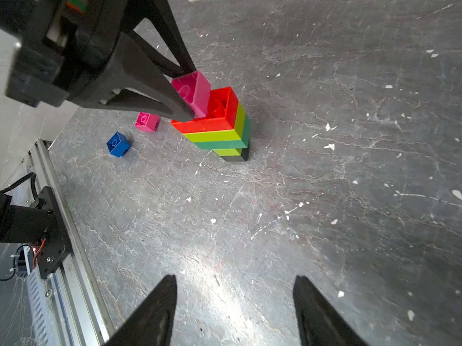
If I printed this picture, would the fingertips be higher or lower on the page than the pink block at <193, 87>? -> lower
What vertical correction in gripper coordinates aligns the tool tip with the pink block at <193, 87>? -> up 3.0 inches
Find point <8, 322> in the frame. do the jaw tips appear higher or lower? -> higher
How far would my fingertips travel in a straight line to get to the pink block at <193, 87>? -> 5.7 inches
